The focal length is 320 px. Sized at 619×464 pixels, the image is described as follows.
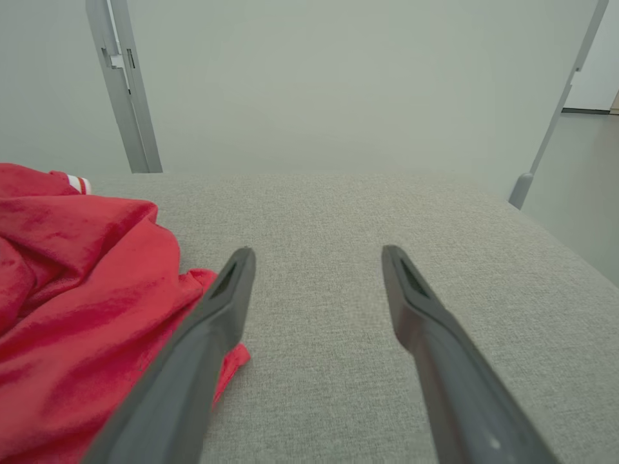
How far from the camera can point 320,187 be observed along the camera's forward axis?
0.43 meters

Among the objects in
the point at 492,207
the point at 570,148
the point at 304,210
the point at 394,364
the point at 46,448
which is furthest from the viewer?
the point at 570,148

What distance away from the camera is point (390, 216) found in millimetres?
366

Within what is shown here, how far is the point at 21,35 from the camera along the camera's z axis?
1.870 ft

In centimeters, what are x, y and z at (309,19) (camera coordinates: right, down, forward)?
(-0.1, -41.6, 61.4)

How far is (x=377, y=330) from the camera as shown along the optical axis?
23.3cm

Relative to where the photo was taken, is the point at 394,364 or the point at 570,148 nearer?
the point at 394,364

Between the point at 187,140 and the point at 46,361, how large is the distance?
642 mm

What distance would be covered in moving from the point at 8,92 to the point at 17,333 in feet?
2.41

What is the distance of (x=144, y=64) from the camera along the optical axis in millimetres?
625

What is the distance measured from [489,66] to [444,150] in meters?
0.20

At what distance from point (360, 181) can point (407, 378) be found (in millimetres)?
302

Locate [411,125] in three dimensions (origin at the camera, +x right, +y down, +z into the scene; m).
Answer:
(0.242, -0.253, 0.755)

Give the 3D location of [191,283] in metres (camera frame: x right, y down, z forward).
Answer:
(-0.078, 0.034, 0.209)

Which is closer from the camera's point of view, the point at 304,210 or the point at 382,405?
the point at 382,405

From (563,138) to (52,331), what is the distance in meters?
3.51

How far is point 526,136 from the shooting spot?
0.81m

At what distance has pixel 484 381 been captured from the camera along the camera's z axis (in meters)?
0.06

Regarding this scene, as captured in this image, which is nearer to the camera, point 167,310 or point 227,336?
point 227,336

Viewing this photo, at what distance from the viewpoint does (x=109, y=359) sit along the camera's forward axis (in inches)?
6.31

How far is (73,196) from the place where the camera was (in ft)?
0.69

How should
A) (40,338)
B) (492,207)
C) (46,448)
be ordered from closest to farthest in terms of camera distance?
(46,448)
(40,338)
(492,207)

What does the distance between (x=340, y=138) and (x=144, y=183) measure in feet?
1.55
